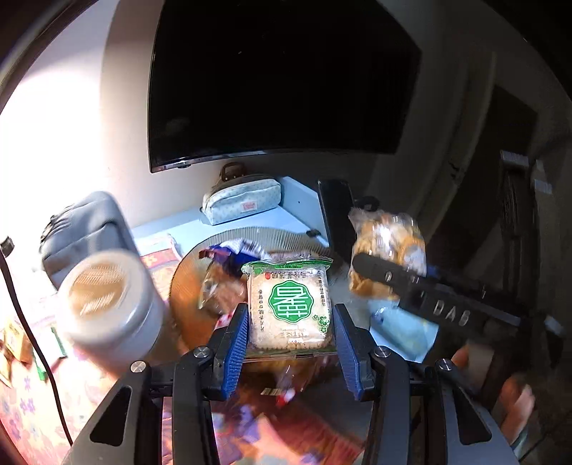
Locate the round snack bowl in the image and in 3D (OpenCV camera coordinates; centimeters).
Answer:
[257, 234], at (-5.0, -2.7, 37.3)

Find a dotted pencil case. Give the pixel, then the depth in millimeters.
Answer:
(241, 199), 474 millimeters

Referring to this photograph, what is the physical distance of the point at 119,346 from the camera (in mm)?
82

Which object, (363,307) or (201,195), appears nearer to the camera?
(363,307)

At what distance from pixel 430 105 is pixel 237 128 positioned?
1.186m

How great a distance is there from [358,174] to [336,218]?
2.114ft

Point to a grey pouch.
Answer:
(82, 225)

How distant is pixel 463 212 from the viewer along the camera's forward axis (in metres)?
1.269

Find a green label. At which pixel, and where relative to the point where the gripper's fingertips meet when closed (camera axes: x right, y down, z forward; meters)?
[290,309], offset (0.002, -0.006, -0.023)

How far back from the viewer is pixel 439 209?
1.443 m

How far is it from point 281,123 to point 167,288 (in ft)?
1.259

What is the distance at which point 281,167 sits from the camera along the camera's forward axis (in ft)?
2.005

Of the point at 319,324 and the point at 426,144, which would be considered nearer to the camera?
the point at 319,324

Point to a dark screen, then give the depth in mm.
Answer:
(282, 82), 337 mm

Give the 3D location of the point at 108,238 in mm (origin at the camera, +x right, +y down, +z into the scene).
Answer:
(-130, -9, 121)

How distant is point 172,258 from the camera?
36.3cm

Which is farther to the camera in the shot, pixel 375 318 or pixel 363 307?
pixel 375 318

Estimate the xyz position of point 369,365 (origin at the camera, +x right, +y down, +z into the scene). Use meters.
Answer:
(0.030, 0.042, 0.069)

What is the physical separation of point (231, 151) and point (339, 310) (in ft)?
1.217

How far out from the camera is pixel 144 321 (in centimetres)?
9.5

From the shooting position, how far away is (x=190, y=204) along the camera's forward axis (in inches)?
19.59

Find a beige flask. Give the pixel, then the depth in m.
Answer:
(104, 304), 0.077 m

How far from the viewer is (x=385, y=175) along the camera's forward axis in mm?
1055
